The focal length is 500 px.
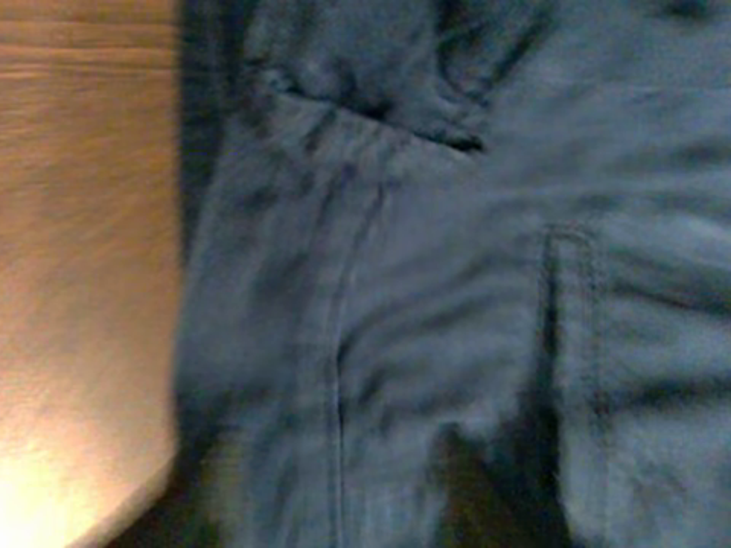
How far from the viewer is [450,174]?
0.14 metres

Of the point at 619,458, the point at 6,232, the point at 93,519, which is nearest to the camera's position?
the point at 6,232

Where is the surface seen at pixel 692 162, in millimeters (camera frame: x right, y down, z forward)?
(105, -36, 163)

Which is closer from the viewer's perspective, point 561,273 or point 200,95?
point 200,95

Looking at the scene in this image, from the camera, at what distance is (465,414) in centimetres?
16.0

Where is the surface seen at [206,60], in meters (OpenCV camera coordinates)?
(-0.042, -0.057, 0.129)

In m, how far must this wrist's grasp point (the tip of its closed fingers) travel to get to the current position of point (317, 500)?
0.07

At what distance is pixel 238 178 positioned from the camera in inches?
5.22

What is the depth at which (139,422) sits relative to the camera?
0.14 meters

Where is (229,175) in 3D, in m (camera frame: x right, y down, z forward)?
(-0.037, -0.027, 0.132)

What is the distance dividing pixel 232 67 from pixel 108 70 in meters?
0.03

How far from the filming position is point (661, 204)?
0.536 feet

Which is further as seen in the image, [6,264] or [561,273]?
[561,273]

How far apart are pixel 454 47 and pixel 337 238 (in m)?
0.06

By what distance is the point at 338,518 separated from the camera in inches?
6.04

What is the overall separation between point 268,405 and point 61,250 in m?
0.07

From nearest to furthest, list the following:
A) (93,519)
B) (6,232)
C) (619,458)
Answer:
(6,232), (93,519), (619,458)

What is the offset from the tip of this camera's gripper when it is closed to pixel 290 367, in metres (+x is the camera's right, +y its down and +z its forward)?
(-0.017, -0.006, 0.049)

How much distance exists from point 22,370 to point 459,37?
0.15 meters

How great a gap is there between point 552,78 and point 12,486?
0.647 ft

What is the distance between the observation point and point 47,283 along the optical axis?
129 mm

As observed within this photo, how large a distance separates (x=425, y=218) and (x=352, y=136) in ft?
0.10

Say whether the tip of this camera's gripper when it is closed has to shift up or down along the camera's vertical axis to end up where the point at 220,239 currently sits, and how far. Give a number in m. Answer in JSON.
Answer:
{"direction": "up", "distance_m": 0.043}

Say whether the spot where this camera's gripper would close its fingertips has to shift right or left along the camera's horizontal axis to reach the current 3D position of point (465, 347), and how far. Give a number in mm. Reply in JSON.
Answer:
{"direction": "right", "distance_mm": 36}

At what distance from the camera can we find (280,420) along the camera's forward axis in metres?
0.15

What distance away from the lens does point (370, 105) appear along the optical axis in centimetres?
13.7
